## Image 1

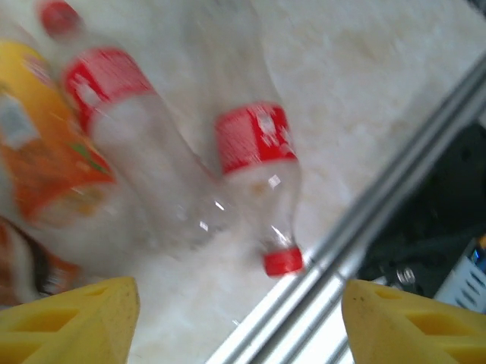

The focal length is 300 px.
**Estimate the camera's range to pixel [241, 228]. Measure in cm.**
25.8 centimeters

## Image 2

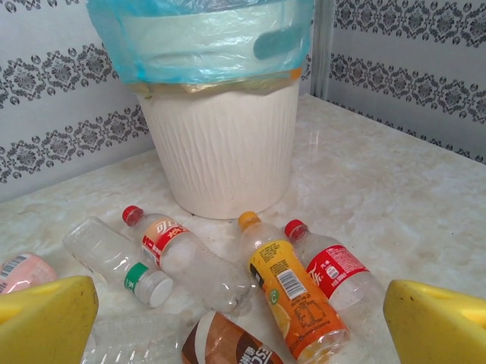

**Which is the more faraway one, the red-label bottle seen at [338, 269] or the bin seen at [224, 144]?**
the bin

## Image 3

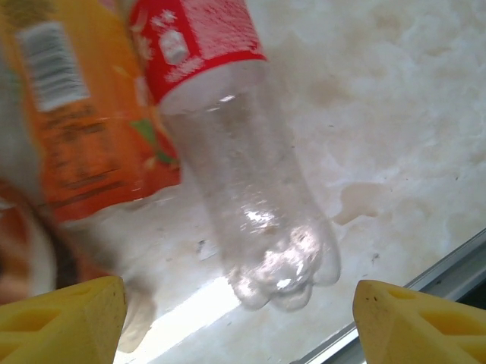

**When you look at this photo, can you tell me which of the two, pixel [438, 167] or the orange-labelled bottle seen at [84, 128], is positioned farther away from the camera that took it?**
pixel [438, 167]

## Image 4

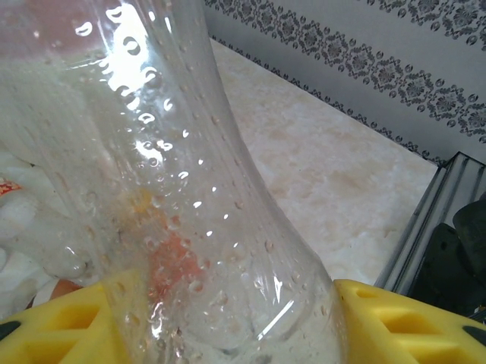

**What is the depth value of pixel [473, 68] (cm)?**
48.9 centimeters

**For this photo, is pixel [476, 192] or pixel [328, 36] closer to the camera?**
pixel [476, 192]

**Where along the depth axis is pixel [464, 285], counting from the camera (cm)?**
33.0 centimeters

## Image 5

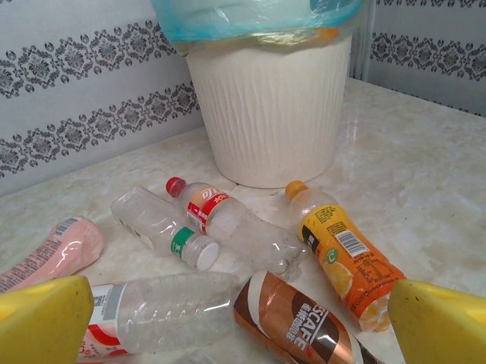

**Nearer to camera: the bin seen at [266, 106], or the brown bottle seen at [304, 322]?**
the brown bottle

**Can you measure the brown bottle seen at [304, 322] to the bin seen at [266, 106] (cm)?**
25.9 centimeters

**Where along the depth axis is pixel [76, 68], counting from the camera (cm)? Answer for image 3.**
11.8 centimeters

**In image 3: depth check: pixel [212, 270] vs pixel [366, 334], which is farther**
pixel [212, 270]

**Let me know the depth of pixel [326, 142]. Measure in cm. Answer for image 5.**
46.0 centimeters

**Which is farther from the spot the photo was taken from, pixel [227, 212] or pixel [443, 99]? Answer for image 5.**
pixel [443, 99]

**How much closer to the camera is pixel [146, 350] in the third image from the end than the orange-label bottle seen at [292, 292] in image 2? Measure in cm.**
12.0 centimeters

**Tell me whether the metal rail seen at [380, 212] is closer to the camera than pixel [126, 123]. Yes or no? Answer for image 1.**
no

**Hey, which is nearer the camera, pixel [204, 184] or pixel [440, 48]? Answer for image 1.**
pixel [204, 184]

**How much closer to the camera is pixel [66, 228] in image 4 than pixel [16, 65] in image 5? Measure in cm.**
19.5 centimeters

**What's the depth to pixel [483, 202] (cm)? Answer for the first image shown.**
23.5 centimeters

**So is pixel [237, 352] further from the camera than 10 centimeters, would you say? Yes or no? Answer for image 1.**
yes

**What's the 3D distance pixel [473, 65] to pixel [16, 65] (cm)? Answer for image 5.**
87.2 centimeters

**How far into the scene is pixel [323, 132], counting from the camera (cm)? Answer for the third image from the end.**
20.2 centimeters

